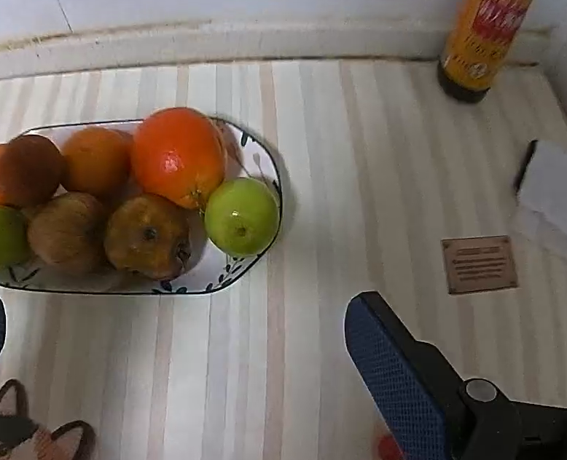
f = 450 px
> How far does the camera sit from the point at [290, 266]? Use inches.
That's 14.2 in.
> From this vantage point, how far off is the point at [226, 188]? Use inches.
Depth: 12.1 in.
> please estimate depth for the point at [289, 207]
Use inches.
15.0 in.
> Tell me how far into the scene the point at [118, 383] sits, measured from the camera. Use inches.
About 12.4 in from the camera.
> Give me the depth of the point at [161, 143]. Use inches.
Estimated at 12.1 in.
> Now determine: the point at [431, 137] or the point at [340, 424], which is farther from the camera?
The point at [431, 137] is more distant.
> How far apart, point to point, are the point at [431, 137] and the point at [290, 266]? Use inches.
Somewhere around 7.4 in.
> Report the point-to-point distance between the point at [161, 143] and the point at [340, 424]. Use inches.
Roughly 9.7 in in a straight line.
